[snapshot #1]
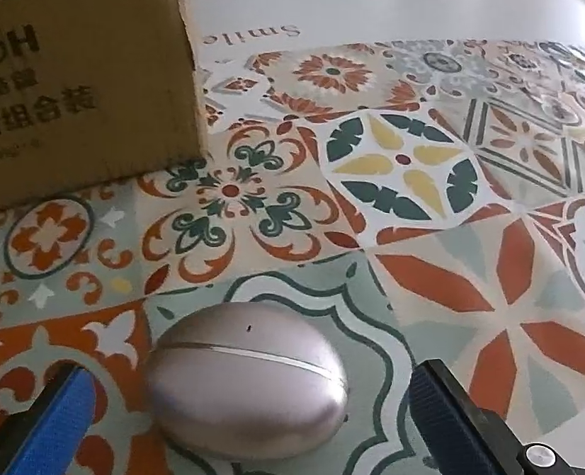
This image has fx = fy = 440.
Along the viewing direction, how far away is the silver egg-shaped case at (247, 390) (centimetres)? Approximately 11.5 centimeters.
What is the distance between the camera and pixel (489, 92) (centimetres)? 27.7 centimeters from the camera.
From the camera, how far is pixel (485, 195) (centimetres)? Its depth is about 20.7 centimeters.
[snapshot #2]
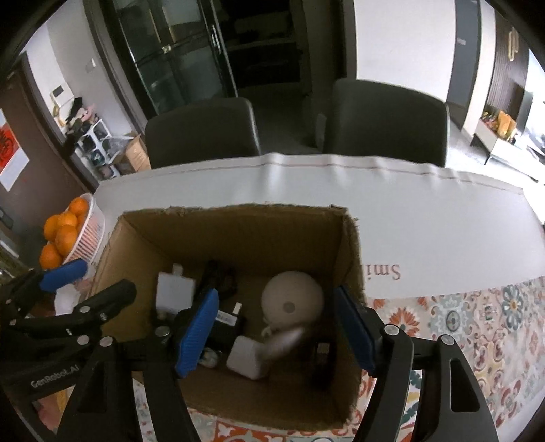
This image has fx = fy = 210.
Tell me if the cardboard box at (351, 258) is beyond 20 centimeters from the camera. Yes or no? No.
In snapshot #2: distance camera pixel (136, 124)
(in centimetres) 119.3 centimeters.
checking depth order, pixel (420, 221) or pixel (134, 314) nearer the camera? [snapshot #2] Pixel (134, 314) is closest.
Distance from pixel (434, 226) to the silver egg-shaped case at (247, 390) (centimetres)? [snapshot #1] Looks like 11.8 centimeters.
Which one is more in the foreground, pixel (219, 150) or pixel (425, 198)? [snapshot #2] Pixel (425, 198), it seems.
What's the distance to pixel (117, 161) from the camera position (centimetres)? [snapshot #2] I'd estimate 122.3 centimeters.
